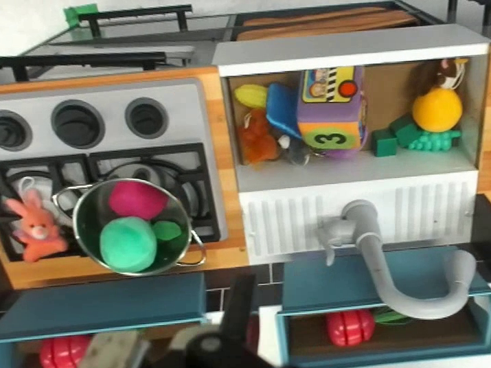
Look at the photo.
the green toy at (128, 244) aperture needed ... 62 millimetres.
